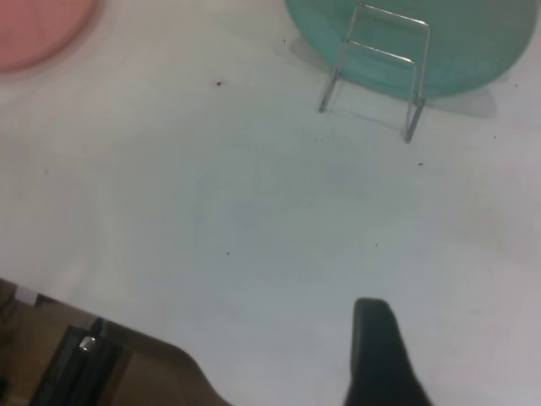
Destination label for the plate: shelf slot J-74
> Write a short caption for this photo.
Plate and wire stand on a white table
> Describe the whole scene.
A white, slightly speckled tabletop fills most of the view, with a teal-green plate and a metal wire stand near the top and part of a pinkish-red round object in the upper left corner. Dark, blurry gripper fingers reach in from the bottom. Past the table's edge at the lower left, there is a brown area with a black object.
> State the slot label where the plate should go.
The plate should go in shelf slot J-74.
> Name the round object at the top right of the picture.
A teal-green plate
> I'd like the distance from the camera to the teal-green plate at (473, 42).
About 419 millimeters.
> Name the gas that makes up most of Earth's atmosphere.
Nitrogen
